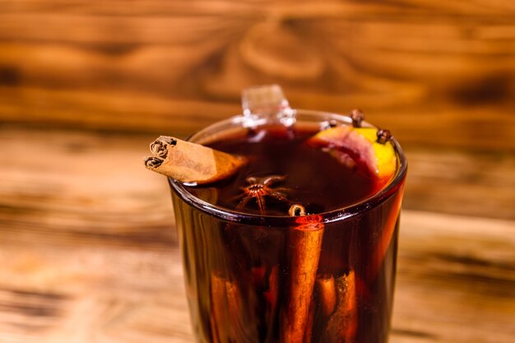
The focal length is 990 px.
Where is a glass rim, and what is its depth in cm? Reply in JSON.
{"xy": [288, 219], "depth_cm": 31.5}
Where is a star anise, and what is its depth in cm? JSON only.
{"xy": [262, 191], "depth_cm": 33.7}
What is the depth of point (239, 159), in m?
0.367
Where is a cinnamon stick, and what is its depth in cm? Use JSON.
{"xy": [191, 161], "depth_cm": 34.0}
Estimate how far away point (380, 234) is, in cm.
33.5
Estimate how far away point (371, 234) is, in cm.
33.0
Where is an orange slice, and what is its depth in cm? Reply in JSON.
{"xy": [359, 150], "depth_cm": 36.0}
